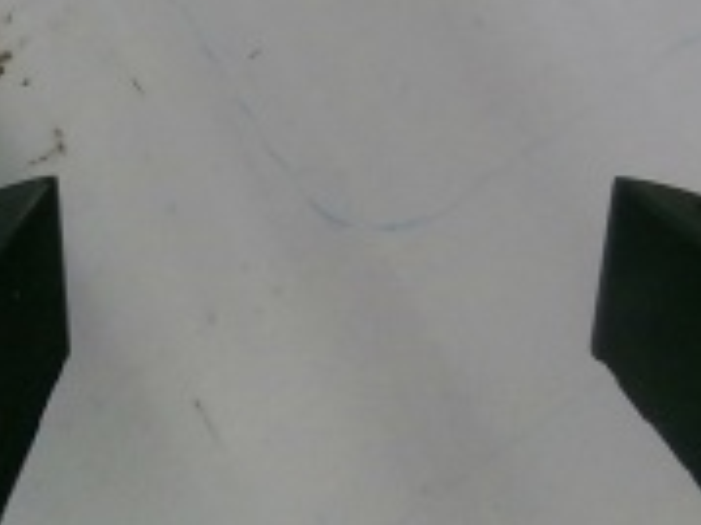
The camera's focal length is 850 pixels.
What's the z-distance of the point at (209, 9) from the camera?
0.270m.

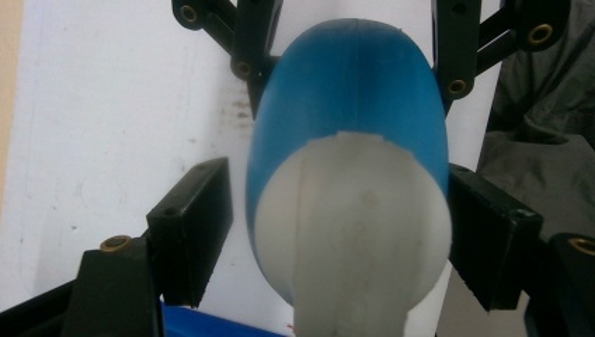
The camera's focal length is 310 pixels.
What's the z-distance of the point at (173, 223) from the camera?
0.071m.

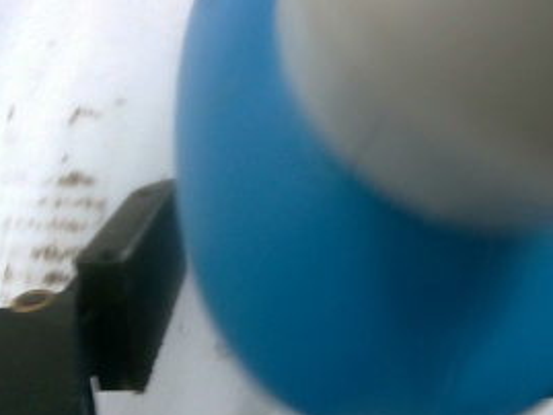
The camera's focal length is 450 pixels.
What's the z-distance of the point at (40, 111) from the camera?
0.212m.

